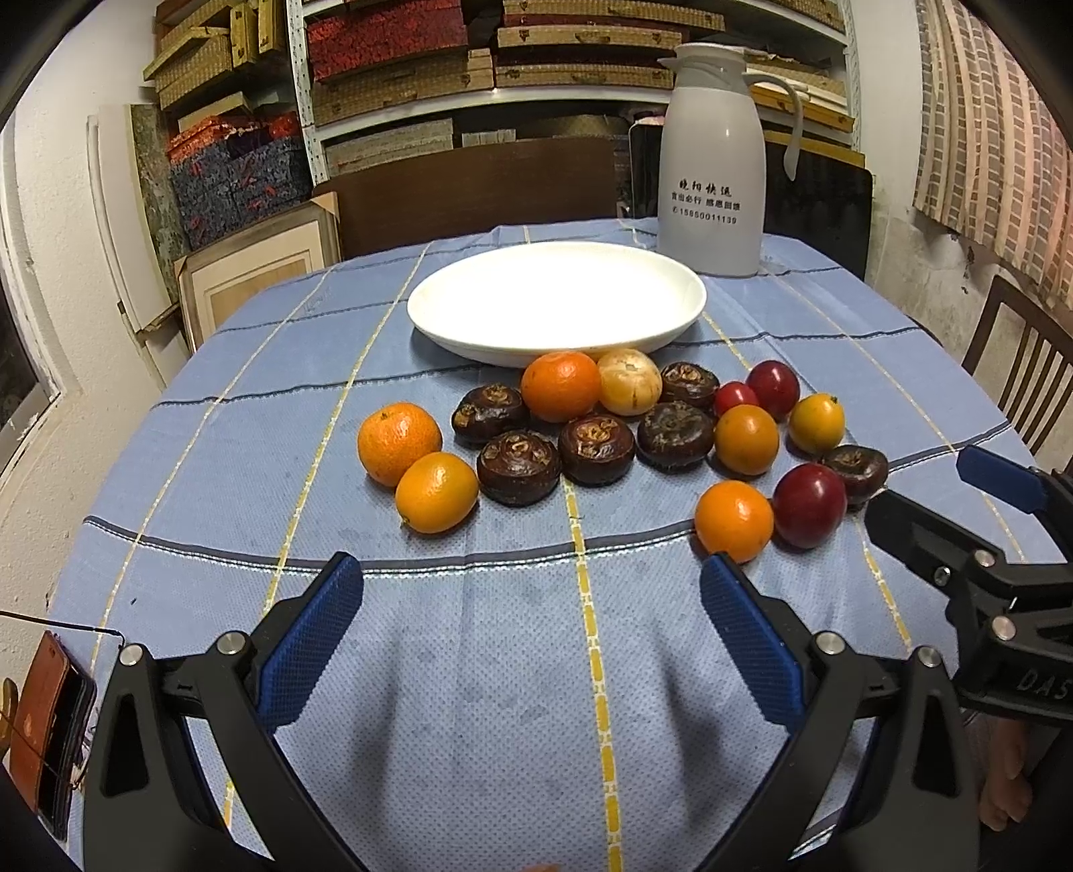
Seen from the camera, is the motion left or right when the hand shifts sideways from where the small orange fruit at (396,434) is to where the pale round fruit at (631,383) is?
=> Right
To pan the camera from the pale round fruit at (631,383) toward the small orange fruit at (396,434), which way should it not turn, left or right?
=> Right
